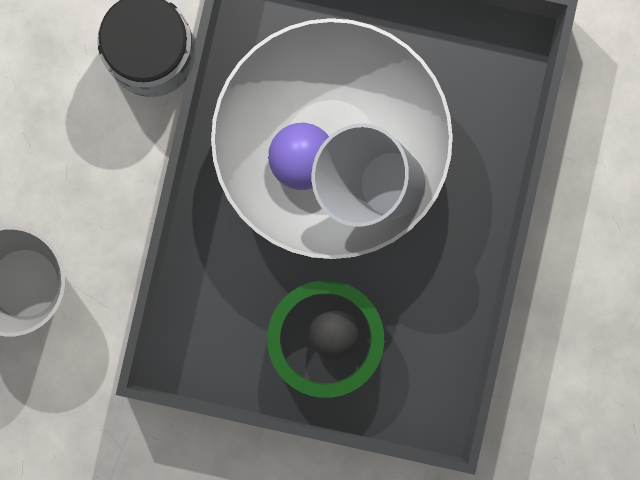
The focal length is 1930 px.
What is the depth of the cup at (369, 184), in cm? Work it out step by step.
True size ~ 8.8 cm
Edge pixels: (325, 140), (402, 216)
Apparent size = sqrt((402 - 325)**2 + (216 - 140)**2) = 108 px
Depth = focal length * true size / apparent size = 1930 * 8.8 / 108 = 157.3 cm
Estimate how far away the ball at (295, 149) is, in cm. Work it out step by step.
True size ~ 5.4 cm
Edge pixels: (285, 185), (304, 123)
Apparent size = sqrt((304 - 285)**2 + (185 - 123)**2) = 65 px
Depth = focal length * true size / apparent size = 1930 * 5.4 / 65 = 160.3 cm
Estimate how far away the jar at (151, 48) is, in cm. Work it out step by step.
True size ~ 7.8 cm
Edge pixels: (98, 48), (193, 48)
Apparent size = 193 - 98 = 95 px
Depth = focal length * true size / apparent size = 1930 * 7.8 / 95 = 158.5 cm
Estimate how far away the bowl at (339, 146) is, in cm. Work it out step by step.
True size ~ 19.7 cm
Edge pixels: (247, 53), (416, 223)
Apparent size = sqrt((416 - 247)**2 + (223 - 53)**2) = 240 px
Depth = focal length * true size / apparent size = 1930 * 19.7 / 240 = 158.4 cm
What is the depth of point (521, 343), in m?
1.649
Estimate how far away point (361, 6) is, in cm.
165.9
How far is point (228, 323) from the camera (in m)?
1.646
